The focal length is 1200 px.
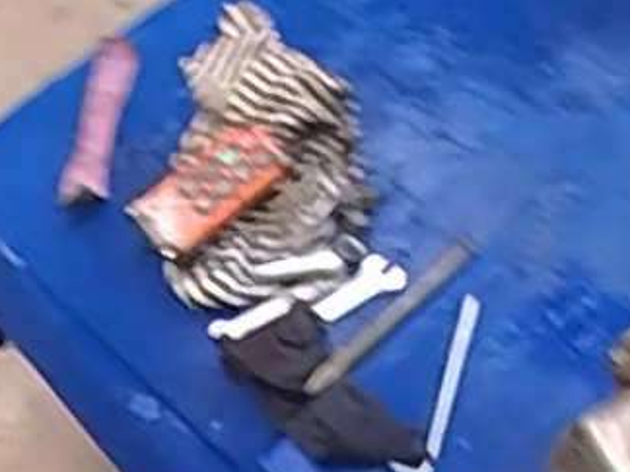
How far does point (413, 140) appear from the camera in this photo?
1.265m

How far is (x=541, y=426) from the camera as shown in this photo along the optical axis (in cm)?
110.1

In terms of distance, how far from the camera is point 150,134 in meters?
1.245

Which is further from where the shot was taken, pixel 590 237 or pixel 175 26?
pixel 175 26

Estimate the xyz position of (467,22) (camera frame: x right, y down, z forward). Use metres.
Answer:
(0.170, -0.239, 1.336)

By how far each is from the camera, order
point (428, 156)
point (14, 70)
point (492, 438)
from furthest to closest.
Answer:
point (14, 70)
point (428, 156)
point (492, 438)

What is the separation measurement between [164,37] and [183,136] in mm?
144

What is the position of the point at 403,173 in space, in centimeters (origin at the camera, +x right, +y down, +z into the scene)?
(9.2, -6.4, 124.1)

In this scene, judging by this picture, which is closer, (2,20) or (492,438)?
(492,438)

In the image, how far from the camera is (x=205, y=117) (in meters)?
1.229

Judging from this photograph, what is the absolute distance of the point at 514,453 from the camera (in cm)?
108.9

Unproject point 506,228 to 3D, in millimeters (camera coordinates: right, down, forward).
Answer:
(191, -8, 1195)

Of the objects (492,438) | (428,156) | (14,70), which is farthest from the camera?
(14,70)

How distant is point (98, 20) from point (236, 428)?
69.4 centimetres

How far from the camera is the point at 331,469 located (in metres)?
1.069

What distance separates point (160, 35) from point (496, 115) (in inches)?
14.78

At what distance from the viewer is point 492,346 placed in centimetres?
112.1

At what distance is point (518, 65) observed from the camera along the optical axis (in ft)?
4.266

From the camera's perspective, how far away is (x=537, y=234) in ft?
3.877

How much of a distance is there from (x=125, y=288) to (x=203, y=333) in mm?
93

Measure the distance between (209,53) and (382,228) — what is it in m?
0.269

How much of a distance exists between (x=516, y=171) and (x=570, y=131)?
0.079 m
